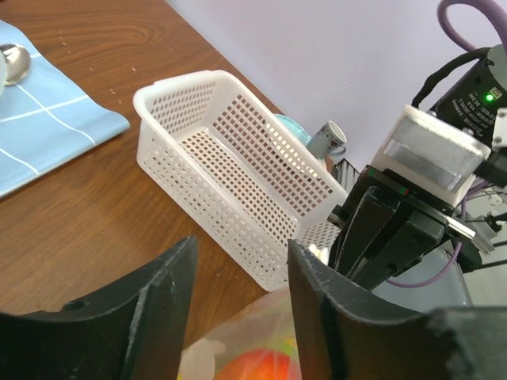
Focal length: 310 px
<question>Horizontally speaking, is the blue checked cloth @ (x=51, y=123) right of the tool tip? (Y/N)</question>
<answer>N.</answer>
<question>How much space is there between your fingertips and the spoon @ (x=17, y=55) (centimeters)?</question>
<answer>41.5 centimeters.</answer>
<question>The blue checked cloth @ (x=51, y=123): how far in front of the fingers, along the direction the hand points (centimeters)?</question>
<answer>24.1 centimeters.</answer>
